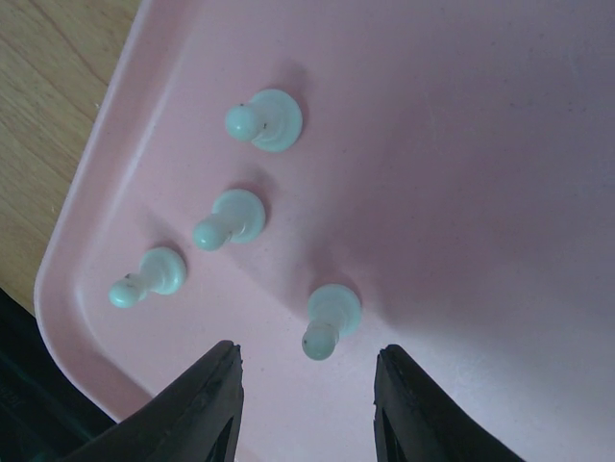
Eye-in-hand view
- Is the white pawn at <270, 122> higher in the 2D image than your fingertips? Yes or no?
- yes
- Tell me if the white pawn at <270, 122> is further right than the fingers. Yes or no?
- no
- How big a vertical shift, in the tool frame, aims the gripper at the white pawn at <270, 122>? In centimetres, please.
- 5.6 centimetres up
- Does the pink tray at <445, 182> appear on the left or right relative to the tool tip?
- right
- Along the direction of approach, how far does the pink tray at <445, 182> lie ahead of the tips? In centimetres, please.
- 1.8 centimetres
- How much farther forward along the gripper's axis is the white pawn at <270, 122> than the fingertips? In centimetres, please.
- 1.8 centimetres
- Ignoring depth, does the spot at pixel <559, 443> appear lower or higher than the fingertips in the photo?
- lower
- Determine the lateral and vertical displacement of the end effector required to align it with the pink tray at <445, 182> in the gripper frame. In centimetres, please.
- 3.2 centimetres right, then 4.2 centimetres up
